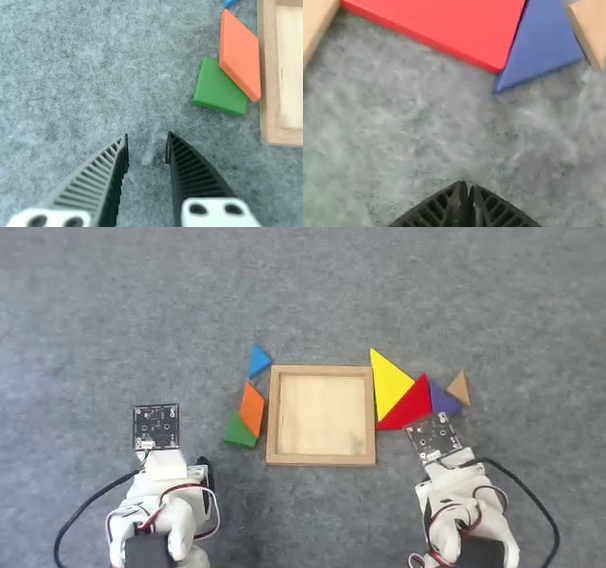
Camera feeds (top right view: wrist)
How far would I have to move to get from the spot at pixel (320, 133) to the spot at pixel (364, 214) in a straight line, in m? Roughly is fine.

0.03 m

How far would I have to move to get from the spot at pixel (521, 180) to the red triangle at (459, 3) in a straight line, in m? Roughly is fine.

0.08 m

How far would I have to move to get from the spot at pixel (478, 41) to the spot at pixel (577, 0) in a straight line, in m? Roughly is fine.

0.06 m

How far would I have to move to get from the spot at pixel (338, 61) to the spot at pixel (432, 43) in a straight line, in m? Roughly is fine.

0.04 m

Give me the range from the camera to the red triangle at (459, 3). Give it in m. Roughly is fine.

0.16 m

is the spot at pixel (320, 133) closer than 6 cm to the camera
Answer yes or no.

no

